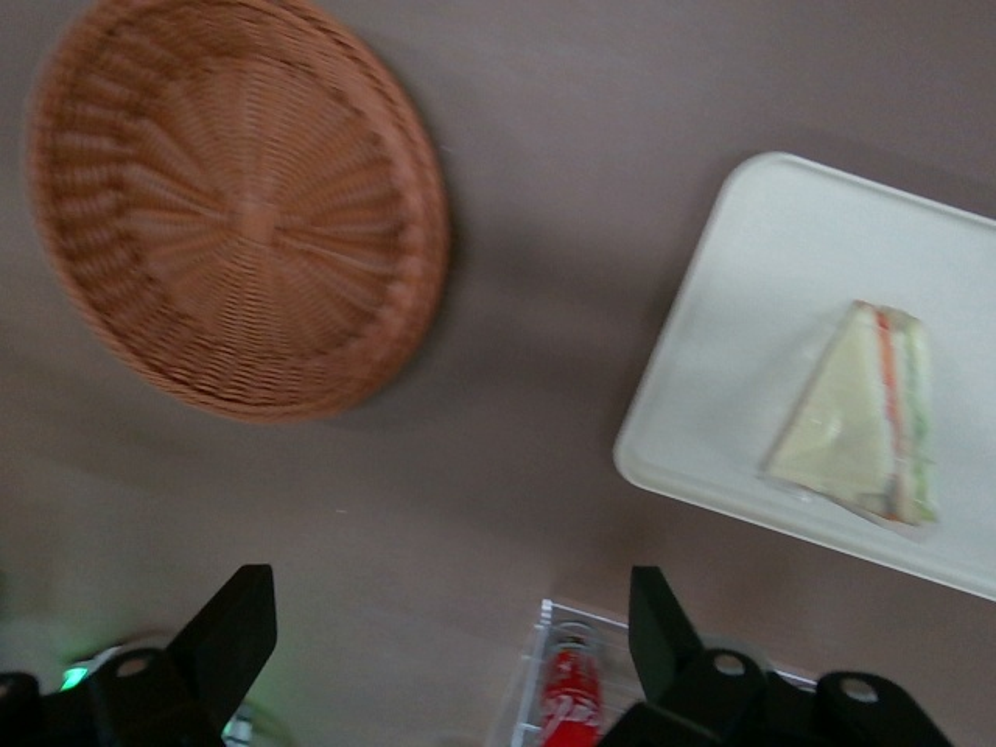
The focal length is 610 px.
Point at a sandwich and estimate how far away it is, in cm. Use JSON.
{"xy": [864, 420], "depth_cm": 44.4}
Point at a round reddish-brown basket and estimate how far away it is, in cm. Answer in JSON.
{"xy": [234, 203], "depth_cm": 44.3}
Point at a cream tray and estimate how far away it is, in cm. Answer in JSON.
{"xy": [747, 312], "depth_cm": 43.6}
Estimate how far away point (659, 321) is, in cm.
44.9
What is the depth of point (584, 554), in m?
0.536
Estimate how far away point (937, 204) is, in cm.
39.5
